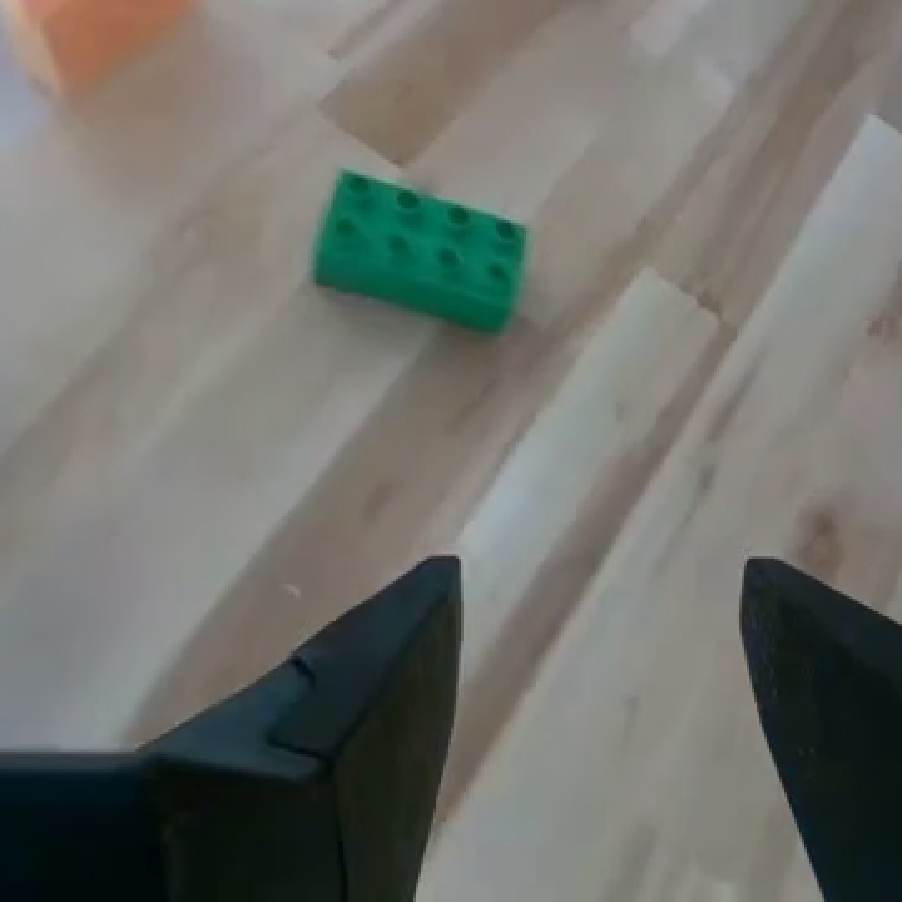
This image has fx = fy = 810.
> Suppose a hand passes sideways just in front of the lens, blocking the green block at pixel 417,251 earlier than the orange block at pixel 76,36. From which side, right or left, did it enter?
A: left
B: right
B
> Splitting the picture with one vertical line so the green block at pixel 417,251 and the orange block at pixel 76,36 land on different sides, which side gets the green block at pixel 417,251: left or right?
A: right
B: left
A
